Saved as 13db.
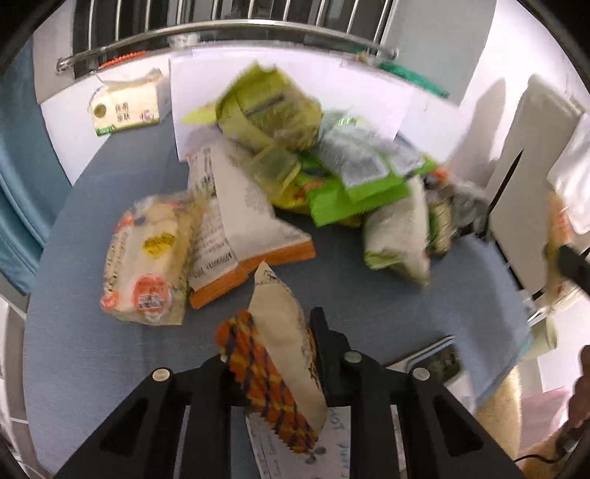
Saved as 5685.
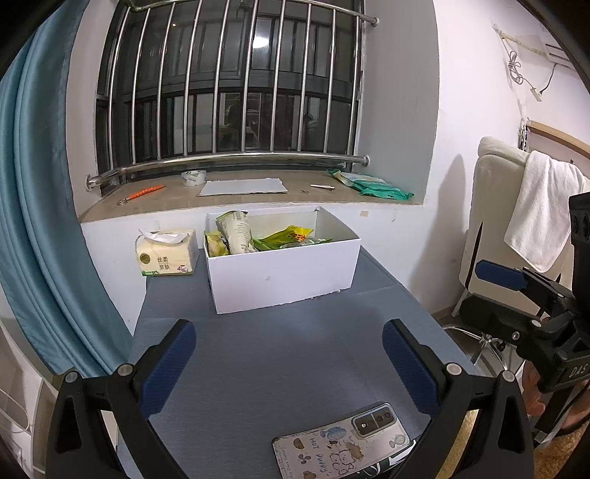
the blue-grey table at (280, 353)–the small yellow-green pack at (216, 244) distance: 22.4cm
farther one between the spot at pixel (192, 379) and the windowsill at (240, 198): The windowsill at (240, 198)
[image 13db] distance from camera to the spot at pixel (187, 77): 14.7cm
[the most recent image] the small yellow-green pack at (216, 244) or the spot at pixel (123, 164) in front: The small yellow-green pack at (216, 244)
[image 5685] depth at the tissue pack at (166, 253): 44.2cm
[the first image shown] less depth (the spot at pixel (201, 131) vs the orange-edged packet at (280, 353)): The orange-edged packet at (280, 353)
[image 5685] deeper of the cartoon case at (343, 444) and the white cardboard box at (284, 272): The white cardboard box
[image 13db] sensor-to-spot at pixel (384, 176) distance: 13.1cm
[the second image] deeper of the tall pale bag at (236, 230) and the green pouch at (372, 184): The green pouch
